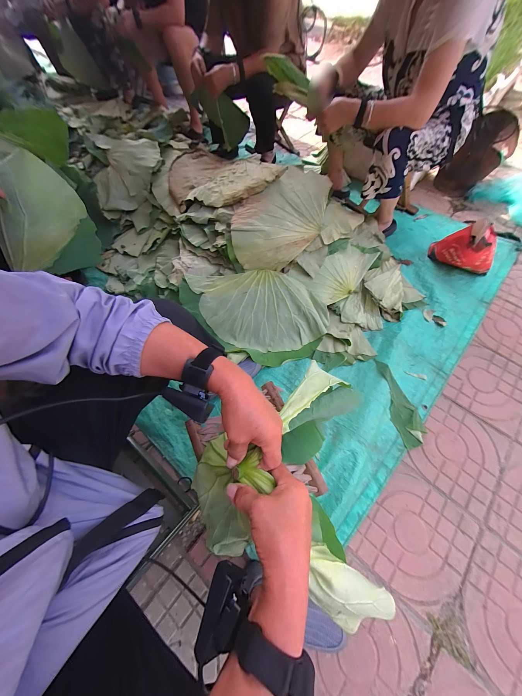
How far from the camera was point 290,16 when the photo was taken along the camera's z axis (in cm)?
93.3

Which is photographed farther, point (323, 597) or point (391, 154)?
point (391, 154)

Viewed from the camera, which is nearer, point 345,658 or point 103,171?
point 345,658

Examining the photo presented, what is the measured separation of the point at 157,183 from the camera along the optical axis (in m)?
1.15

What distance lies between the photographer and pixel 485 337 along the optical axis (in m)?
0.93

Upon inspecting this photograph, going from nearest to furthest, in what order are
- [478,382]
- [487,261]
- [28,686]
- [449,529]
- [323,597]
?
[28,686] → [323,597] → [449,529] → [478,382] → [487,261]

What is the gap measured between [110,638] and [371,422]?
28.90 inches

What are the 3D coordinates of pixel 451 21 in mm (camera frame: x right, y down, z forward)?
(488, -834, 582)

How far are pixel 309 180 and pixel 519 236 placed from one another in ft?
3.62

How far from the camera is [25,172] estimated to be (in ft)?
1.86

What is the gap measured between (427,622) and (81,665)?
75.5cm

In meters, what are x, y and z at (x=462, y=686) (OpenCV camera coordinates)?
(0.468, 0.785, 0.529)

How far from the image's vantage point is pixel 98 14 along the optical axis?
4.936 feet

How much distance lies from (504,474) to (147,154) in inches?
75.49

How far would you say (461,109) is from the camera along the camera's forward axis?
78.6 centimetres

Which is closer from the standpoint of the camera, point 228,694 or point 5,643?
point 5,643

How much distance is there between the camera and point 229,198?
0.94 meters

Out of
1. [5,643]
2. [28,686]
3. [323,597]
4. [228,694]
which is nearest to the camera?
[5,643]

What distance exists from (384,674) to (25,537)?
83.1 centimetres

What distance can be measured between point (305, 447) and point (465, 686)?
0.67 metres

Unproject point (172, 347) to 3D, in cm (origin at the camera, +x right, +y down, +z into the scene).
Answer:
(-11.9, 0.0, 30.5)

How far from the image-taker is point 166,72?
1.74 metres

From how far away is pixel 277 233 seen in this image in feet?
2.88
